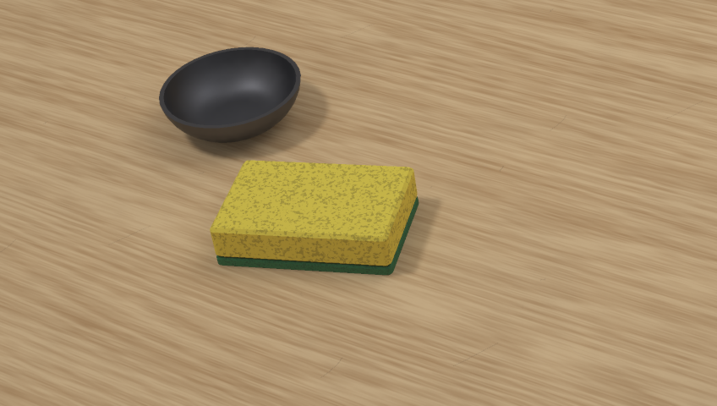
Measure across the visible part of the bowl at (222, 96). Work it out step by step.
Physical size ≈ 8.8 cm
Endpoints: (162, 109), (299, 81)
Apparent size = √((299 - 162)² + (109 - 81)²) = 140 px
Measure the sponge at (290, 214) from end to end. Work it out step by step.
Physical size ≈ 11.0 cm
Endpoints: (219, 210), (411, 222)
Apparent size = √((411 - 219)² + (222 - 210)²) = 192 px
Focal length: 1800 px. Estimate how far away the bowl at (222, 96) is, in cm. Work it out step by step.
Depth = focal length × physical size / apparent size = 1800 × 8.8 / 140 = 113.1 cm
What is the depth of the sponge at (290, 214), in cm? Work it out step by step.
Depth = focal length × physical size / apparent size = 1800 × 11.0 / 192 = 103.1 cm
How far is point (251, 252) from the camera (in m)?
1.021
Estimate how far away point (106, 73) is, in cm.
122.1
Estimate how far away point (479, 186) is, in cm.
106.0
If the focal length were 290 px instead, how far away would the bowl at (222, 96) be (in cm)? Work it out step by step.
Depth = focal length × physical size / apparent size = 290 × 8.8 / 140 = 18.2 cm
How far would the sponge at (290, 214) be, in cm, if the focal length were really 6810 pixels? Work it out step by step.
Depth = focal length × physical size / apparent size = 6810 × 11.0 / 192 = 390.2 cm
